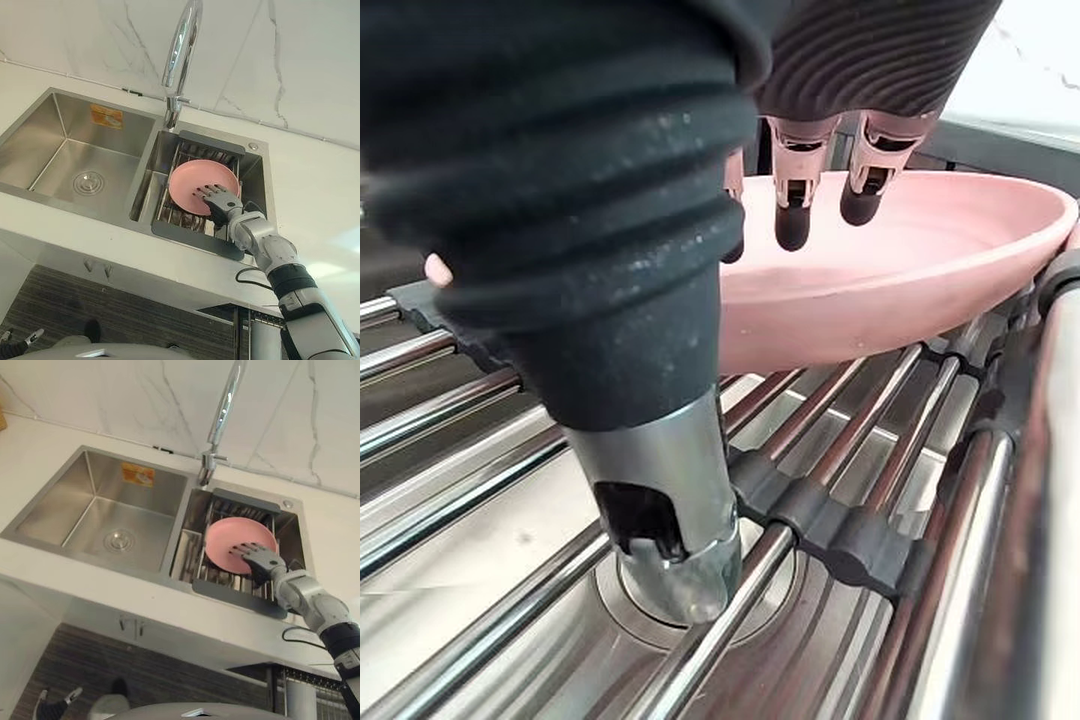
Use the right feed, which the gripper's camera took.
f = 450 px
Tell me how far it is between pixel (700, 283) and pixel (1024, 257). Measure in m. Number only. 0.114
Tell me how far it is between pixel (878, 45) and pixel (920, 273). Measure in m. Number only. 0.044
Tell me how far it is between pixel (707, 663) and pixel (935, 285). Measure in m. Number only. 0.090
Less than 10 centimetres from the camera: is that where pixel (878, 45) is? Yes
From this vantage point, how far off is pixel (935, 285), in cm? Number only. 10.4
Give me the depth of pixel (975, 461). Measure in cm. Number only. 9.4
